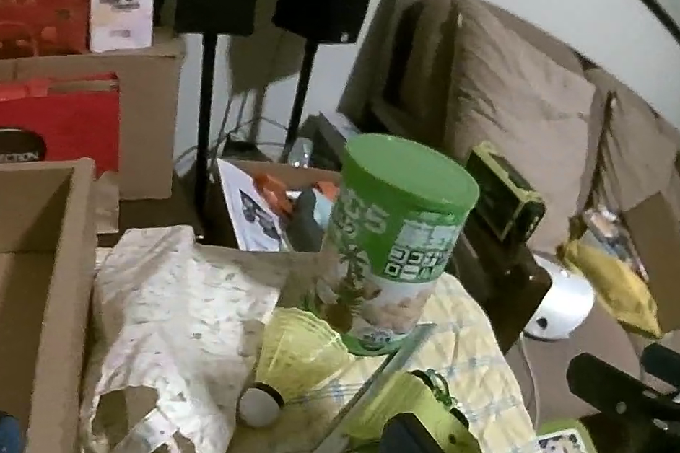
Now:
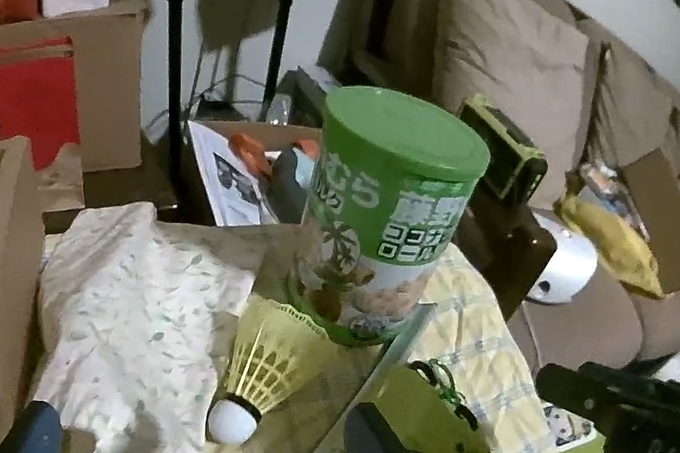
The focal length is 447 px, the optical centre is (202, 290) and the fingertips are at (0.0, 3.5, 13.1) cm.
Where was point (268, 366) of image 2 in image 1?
[289, 364]
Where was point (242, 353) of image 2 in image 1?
[269, 353]
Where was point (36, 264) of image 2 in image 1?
[91, 270]
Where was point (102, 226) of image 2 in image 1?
[147, 243]
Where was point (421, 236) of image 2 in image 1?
[420, 258]
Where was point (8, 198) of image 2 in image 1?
[82, 208]
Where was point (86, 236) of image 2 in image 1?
[134, 251]
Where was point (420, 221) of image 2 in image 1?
[419, 245]
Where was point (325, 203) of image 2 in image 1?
[342, 229]
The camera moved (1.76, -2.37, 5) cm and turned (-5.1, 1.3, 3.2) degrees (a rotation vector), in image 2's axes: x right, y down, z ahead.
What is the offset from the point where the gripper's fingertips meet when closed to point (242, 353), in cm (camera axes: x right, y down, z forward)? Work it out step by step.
Same point in image 1: (269, 353)
Lens distortion: small
Corrected for the turn = (269, 353) rotated by (5.1, -1.3, -3.2) degrees = (260, 309)
Parallax in y = 309 - 353 = -44 px
Pixels from centre = 309 - 290 = 19 px
Depth = (focal length * move down - pixels from centre * move ahead) / parallax = (447 * (-2.37) - 19 * 5) / (-44) = (-1059.39 - 95) / (-44) = -1154.39 / (-44) = 26.2 cm
Right of the camera = (x - centre x) * depth / focal length = (242 - 202) * 26.2 / 447 = 2.3 cm
Down from the camera = (y - centre y) * depth / focal length = (353 - 290) * 26.2 / 447 = 3.7 cm
From the fingertips = (right, down, depth) - fingertips = (2.3, 3.7, 26.2) - (0.0, 3.5, 13.1) = (2.3, 0.2, 13.1) cm
Between the fingers? no
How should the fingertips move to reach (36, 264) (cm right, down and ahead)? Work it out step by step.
Same point in image 1: (91, 270)
Lens distortion: too large to triangulate
Depth by eye ≈ 28.9 cm
Right of the camera ≈ -11.3 cm
Down from the camera ≈ -1.7 cm
From the fingertips = (right, down, depth) - fingertips = (-11.3, -1.7, 28.9) - (0.0, 3.5, 13.1) = (-11.3, -5.2, 15.8) cm
Between the fingers? no
